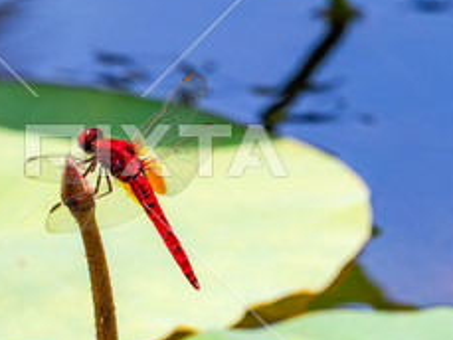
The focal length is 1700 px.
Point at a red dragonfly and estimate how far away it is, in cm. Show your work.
Pixel: (135, 170)
Endpoints: (52, 232), (204, 91)
Span in the image = sqrt((204 - 52)**2 + (232 - 91)**2) = 207 px
Physical span ~ 4.7 cm
Depth = focal length * physical span / span in the image = 1700 * 4.7 / 207 = 38.6 cm
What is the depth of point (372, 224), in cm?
49.6
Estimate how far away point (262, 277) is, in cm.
46.4
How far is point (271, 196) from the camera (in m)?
0.502
